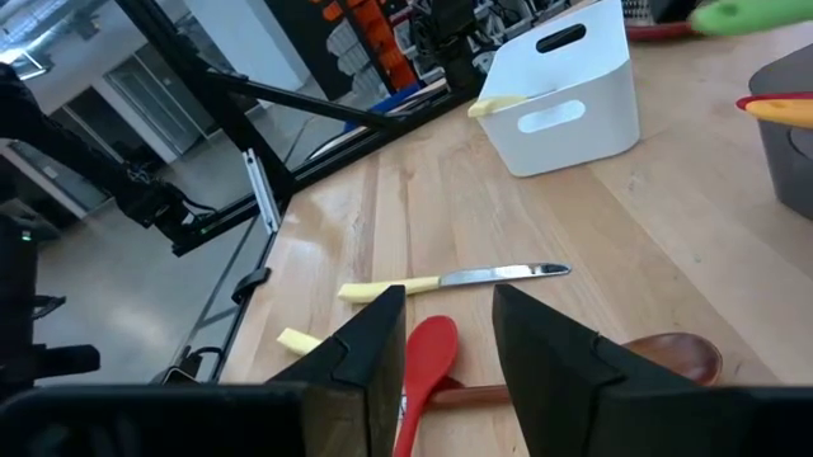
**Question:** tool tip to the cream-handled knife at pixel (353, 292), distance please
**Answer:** ~30.9 centimetres.

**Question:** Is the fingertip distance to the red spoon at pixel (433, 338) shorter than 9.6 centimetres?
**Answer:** No.

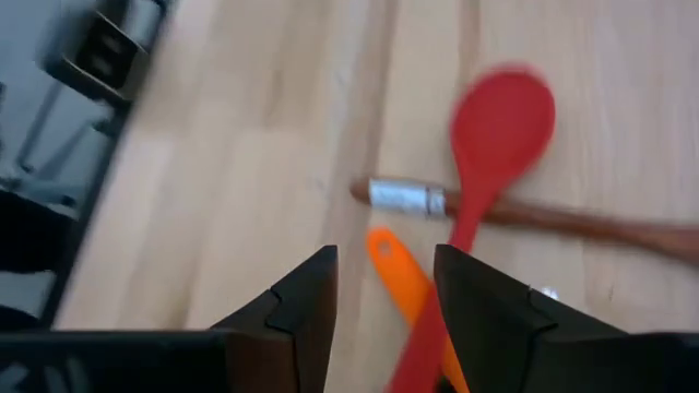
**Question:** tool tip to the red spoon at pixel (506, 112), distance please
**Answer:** ~9.8 centimetres.

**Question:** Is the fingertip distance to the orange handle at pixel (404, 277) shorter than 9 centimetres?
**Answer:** Yes.

